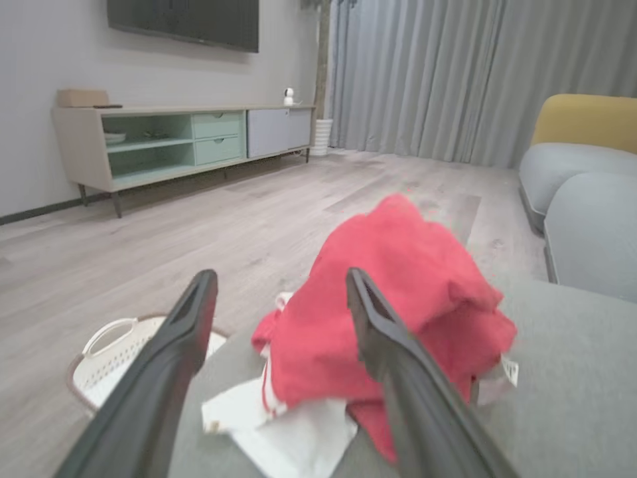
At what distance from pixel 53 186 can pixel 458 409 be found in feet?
6.601

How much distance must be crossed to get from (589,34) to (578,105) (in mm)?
948

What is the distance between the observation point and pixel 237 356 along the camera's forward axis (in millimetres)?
287

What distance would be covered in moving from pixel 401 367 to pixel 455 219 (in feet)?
6.131

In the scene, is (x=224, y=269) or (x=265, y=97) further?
(x=265, y=97)

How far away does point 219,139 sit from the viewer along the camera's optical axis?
1962 mm

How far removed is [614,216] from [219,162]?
5.989 feet

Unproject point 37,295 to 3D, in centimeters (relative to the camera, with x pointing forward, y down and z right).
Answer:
(89.6, 17.5, -87.3)

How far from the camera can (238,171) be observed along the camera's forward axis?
254.0cm

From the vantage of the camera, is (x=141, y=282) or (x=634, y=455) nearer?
(x=634, y=455)

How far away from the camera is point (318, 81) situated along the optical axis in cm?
320.9

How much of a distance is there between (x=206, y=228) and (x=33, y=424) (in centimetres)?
101.8

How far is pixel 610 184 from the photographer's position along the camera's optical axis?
113.1cm

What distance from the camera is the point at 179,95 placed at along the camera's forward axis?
2.037 meters

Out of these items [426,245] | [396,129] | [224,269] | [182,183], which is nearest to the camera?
[426,245]

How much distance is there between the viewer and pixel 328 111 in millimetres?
3695

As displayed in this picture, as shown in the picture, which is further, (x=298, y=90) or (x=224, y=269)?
(x=298, y=90)

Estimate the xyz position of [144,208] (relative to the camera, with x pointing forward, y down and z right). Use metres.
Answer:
(1.660, -0.165, -0.931)

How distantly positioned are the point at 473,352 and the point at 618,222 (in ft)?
2.867

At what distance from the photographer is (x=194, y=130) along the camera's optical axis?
1.783 metres

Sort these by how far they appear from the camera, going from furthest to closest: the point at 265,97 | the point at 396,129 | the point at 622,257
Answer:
the point at 396,129 → the point at 265,97 → the point at 622,257

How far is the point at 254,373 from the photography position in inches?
10.47

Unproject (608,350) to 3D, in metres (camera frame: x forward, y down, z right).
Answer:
(0.301, 0.099, 0.256)
